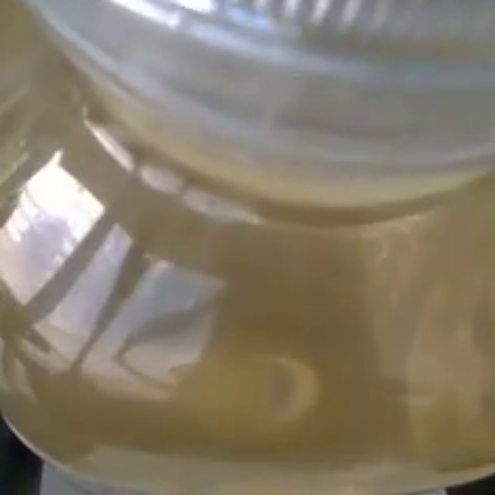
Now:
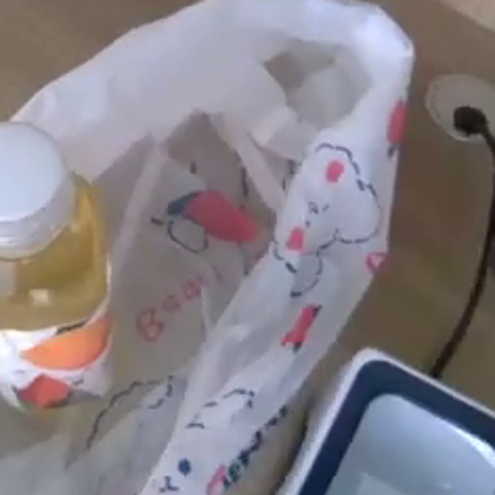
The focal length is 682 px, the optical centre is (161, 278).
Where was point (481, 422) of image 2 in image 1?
out of view
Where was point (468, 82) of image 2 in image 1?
out of view
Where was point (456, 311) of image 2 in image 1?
out of view
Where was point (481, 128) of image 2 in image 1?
out of view
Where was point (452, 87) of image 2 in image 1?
out of view
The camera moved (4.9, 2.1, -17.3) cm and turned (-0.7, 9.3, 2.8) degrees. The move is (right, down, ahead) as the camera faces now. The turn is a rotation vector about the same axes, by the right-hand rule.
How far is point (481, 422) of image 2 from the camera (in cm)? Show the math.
In image 1: out of view, so can't triangulate
Depth by eye: about 30.0 cm
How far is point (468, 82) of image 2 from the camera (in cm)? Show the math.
In image 1: out of view, so can't triangulate
Depth by eye: about 46.4 cm
